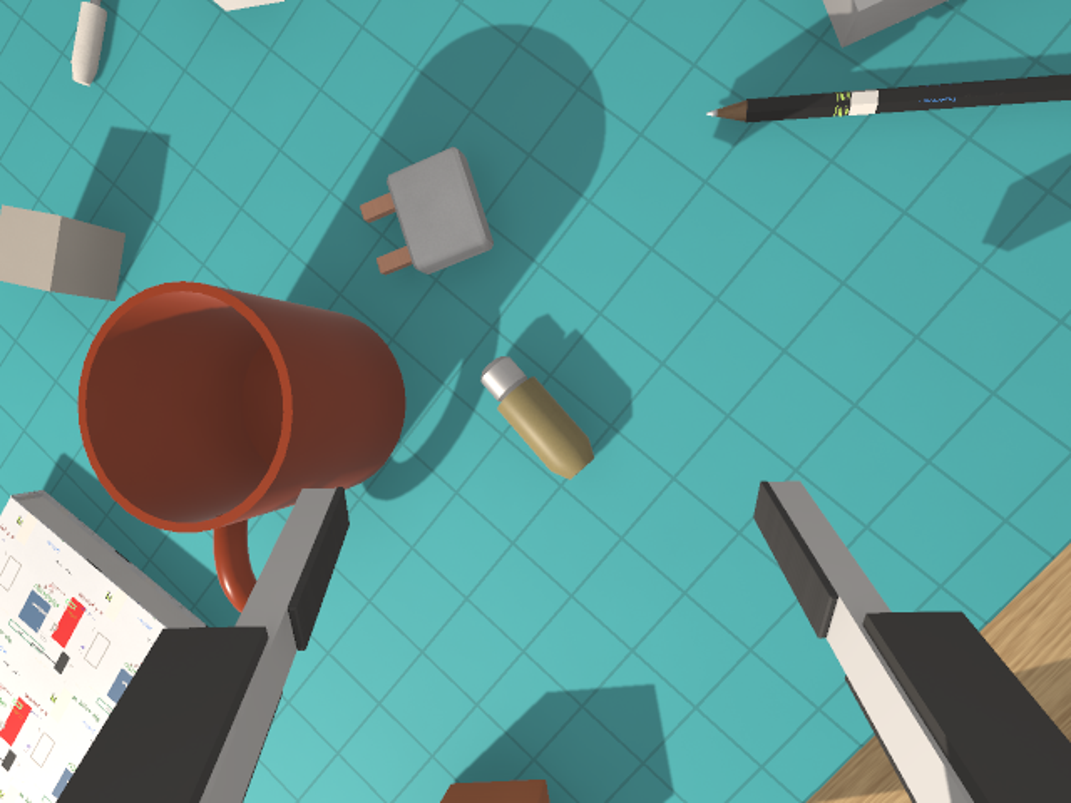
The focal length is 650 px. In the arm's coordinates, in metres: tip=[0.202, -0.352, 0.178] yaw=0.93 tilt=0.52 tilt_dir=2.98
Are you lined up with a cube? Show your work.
Cube: at (59, 253)
Going straight down, the gripper lands at: (595, 465)
Gap right in the image ≈ -0.213 m
Gap up in the image ≈ 0.085 m
Image right, in the arm's axes = (cos(yaw), sin(yaw)) = (cos(0.93), sin(0.93)) = (0.598, 0.802)
Image up, in the arm's axes = (-sin(yaw), cos(yaw)) = (-0.802, 0.598)
Move = gap right × image right + gap up × image up = -0.213 × (0.598, 0.802) + 0.085 × (-0.802, 0.598) = (-0.196, -0.120) m
New position = tip + move = (0.202, -0.352) + (-0.196, -0.120) = (0.006, -0.472) m
Length of the move = √((-0.196)² + (-0.120)²) = 0.230 m
Lined up (within 0.02 m)? 0.230 ≥ 0.02, so no
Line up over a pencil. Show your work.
Pencil: at (901, 99)
Going straight down, the gripper lands at: (595, 465)
Gap right in the image ≈ 0.102 m
Gap up in the image ≈ 0.123 m
Image right, in the arm's axes = (cos(yaw), sin(yaw)) = (cos(0.93), sin(0.93)) = (0.598, 0.802)
Image up, in the arm's axes = (-sin(yaw), cos(yaw)) = (-0.802, 0.598)
Move = gap right × image right + gap up × image up = 0.102 × (0.598, 0.802) + 0.123 × (-0.802, 0.598) = (-0.038, 0.155) m
New position = tip + move = (0.202, -0.352) + (-0.038, 0.155) = (0.164, -0.197) m
Length of the move = √((-0.038)² + 0.155²) = 0.160 m
Lined up already (within 0.02 m)? 0.160 ≥ 0.02, so no
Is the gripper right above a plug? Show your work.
Plug: at (538, 419)
Going straight down, the gripper lands at: (595, 465)
Gap right in the image ≈ -0.019 m
Gap up in the image ≈ 0.018 m
Image right, in the arm's axes = (cos(yaw), sin(yaw)) = (cos(0.93), sin(0.93)) = (0.598, 0.802)
Image up, in the arm's axes = (-sin(yaw), cos(yaw)) = (-0.802, 0.598)
Move = gap right × image right + gap up × image up = -0.019 × (0.598, 0.802) + 0.018 × (-0.802, 0.598) = (-0.026, -0.004) m
New position = tip + move = (0.202, -0.352) + (-0.026, -0.004) = (0.176, -0.356) m
Length of the move = √((-0.026)² + (-0.004)²) = 0.026 m
Lined up (within 0.02 m)? 0.026 ≥ 0.02, so no
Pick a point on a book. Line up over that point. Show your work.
Book: at (66, 641)
Going straight down, the gripper lands at: (595, 465)
Gap right in the image ≈ -0.230 m
Gap up in the image ≈ -0.079 m
Image right, in the arm's axes = (cos(yaw), sin(yaw)) = (cos(0.93), sin(0.93)) = (0.598, 0.802)
Image up, in the arm's axes = (-sin(yaw), cos(yaw)) = (-0.802, 0.598)
Move = gap right × image right + gap up × image up = -0.230 × (0.598, 0.802) + (-0.079) × (-0.802, 0.598) = (-0.074, -0.232) m
New position = tip + move = (0.202, -0.352) + (-0.074, -0.232) = (0.128, -0.584) m
Length of the move = √((-0.074)² + (-0.232)²) = 0.244 m
Lined up already (within 0.02 m)? 0.244 ≥ 0.02, so no
